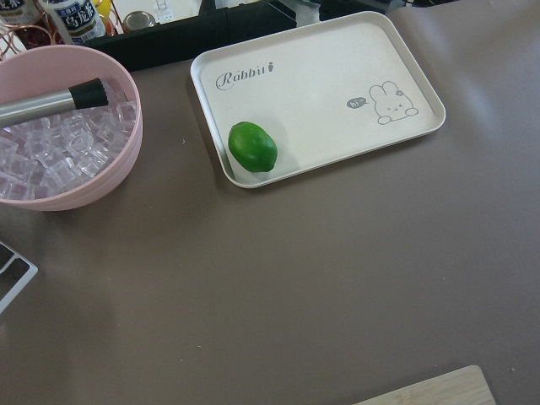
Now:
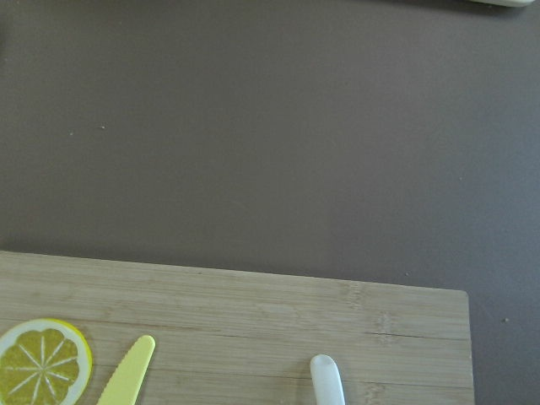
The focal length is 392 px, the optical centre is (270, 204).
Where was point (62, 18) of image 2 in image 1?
[140, 278]
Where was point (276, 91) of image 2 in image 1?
[298, 269]
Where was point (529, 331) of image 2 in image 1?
[531, 371]
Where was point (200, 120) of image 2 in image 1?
[258, 312]
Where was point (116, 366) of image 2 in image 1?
out of view
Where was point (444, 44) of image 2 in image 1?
[394, 182]
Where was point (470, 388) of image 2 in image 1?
out of view
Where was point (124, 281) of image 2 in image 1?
out of view
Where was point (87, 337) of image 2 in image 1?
out of view
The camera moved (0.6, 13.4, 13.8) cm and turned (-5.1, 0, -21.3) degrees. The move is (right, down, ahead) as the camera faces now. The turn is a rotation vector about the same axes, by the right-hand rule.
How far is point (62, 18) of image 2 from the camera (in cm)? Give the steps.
Match in image 1: (140, 278)
Lens distortion: small
With the camera's turn undone = (140, 278) rotated by (5.1, 0, 21.3) degrees = (129, 192)
Parallax in y = 192 - 18 = 174 px
Pixels from centre = 192 - 204 = -12 px
Depth = (focal length * move down - pixels from centre * move ahead) / parallax = (392 * 13.4 - (-12) * 13.8) / 174 = (5252.8 - (-165.6)) / 174 = 5418.4 / 174 = 31.1 cm
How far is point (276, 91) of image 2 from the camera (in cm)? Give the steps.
Match in image 1: (298, 269)
Lens distortion: small
With the camera's turn undone = (298, 269) rotated by (5.1, 0, 21.3) degrees = (279, 240)
Parallax in y = 240 - 91 = 149 px
Pixels from centre = 240 - 204 = 36 px
Depth = (focal length * move down - pixels from centre * move ahead) / parallax = (392 * 13.4 - 36 * 13.8) / 149 = (5252.8 - 496.8) / 149 = 4756 / 149 = 31.9 cm
